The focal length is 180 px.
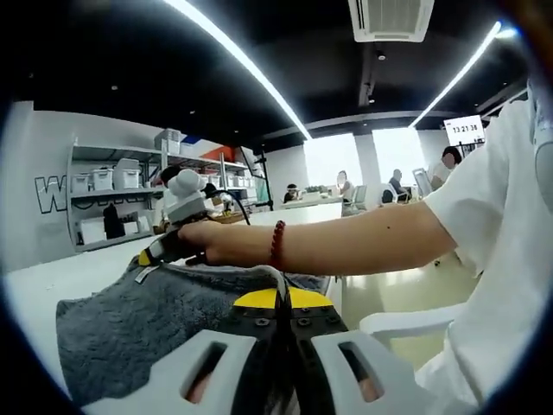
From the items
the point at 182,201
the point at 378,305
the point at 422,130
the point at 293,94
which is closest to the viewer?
the point at 182,201

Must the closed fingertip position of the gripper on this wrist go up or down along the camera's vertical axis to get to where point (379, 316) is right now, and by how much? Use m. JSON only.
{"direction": "down", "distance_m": 0.153}

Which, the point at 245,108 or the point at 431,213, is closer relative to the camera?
the point at 431,213

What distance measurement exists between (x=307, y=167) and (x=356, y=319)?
519.6cm

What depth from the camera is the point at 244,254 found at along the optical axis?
202 millimetres

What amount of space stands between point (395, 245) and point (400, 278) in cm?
204.7

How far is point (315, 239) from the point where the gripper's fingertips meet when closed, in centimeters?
8.0

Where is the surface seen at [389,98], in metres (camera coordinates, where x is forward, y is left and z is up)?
(3.296, -2.712, 2.695)

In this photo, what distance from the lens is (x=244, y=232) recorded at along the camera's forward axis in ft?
0.691

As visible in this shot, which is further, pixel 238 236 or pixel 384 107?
pixel 384 107

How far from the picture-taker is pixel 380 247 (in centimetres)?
16.7

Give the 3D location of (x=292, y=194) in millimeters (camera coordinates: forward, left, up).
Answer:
(3728, -266, 271)

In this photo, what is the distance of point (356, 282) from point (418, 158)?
17.251ft

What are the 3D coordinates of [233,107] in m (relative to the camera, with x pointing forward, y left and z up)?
(3.254, 0.936, 2.038)

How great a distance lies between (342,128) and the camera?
516.9 cm

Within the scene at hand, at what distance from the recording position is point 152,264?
23.7 cm

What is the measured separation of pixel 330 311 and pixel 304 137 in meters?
6.096

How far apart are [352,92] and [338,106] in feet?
2.370

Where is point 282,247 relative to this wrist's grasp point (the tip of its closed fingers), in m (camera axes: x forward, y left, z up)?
(0.067, -0.005, 0.008)

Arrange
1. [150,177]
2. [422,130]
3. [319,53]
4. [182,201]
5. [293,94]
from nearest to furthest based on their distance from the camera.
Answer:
[182,201] < [319,53] < [150,177] < [293,94] < [422,130]

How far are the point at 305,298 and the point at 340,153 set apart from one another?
605.7 cm

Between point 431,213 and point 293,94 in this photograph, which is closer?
point 431,213

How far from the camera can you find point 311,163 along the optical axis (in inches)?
229.80

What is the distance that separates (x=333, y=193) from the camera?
11.966 feet

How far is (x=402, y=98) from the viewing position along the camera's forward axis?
10.475 feet

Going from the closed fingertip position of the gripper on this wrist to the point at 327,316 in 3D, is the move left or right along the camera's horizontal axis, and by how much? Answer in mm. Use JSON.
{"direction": "right", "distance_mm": 26}

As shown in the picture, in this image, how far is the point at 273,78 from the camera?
2643 mm
